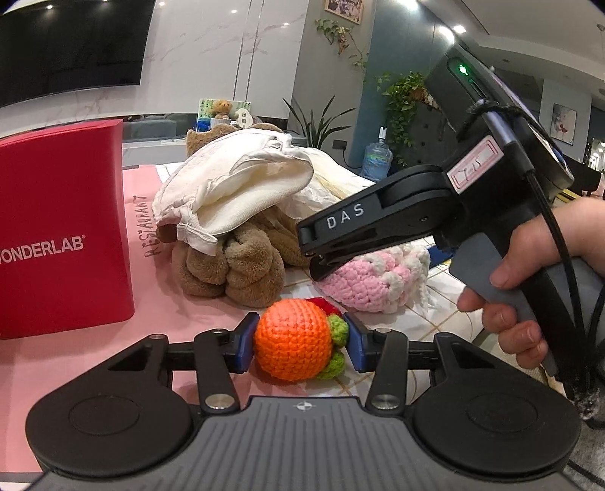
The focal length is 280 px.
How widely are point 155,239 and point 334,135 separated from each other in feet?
7.93

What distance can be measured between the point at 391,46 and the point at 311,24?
963 mm

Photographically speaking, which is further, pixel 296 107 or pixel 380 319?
pixel 296 107

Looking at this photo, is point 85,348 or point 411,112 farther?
point 411,112

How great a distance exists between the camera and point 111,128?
0.332 feet

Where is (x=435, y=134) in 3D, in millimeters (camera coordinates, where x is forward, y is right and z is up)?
(2764, 1489, 1345)

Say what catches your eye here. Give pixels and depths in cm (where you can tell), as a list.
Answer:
- cream drawstring bag (234, 188): 18.2 cm
- red box (56, 230)
- brown plush (230, 268): 16.7 cm

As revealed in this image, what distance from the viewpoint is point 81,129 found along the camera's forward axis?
89mm

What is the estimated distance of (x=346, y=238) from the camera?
13.4cm

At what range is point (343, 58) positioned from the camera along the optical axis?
201.3 cm

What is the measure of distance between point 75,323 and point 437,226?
0.22 metres

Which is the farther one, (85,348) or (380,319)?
(380,319)

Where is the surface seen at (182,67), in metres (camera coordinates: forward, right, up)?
(1.392, -0.779, 1.182)

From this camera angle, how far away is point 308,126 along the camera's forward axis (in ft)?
6.50

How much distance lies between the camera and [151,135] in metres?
1.51

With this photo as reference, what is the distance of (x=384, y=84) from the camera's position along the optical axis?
225.8cm

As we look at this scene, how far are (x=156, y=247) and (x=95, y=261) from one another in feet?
0.34

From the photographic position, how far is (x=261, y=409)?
0.193 feet
